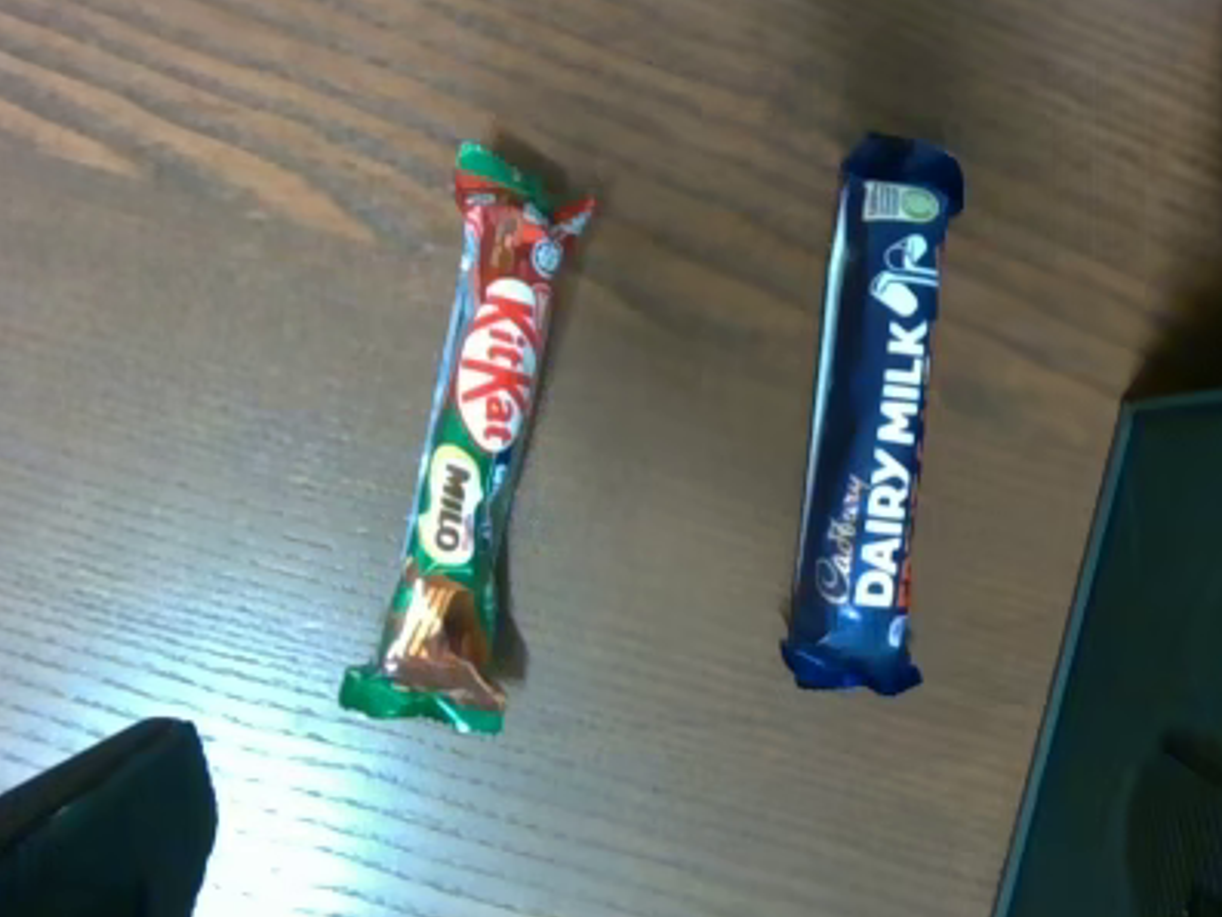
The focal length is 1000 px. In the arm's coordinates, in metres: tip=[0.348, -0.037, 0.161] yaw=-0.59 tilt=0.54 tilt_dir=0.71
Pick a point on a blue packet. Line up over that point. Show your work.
Blue packet: pixel (848, 650)
Going straight down, the gripper lands at: (550, 591)
Error right in the picture ≈ 0.074 m
Error up in the picture ≈ -0.014 m
Picture right, in the arm's axes = (cos(yaw), sin(yaw)) = (cos(-0.59), sin(-0.59)) = (0.831, -0.556)
Picture up, in the arm's axes = (-sin(yaw), cos(yaw)) = (0.556, 0.831)
Move = error right * picture right + error up * picture up = 0.074 * (0.831, -0.556) + (-0.014) * (0.556, 0.831) = (0.054, -0.053) m
New position = tip + move = (0.348, -0.037) + (0.054, -0.053) = (0.402, -0.090) m
Distance to move = sqrt(0.054^2 + (-0.053)^2) = 0.076 m
Lined up before the move (within 0.02 m)? 0.076 >= 0.02, so no
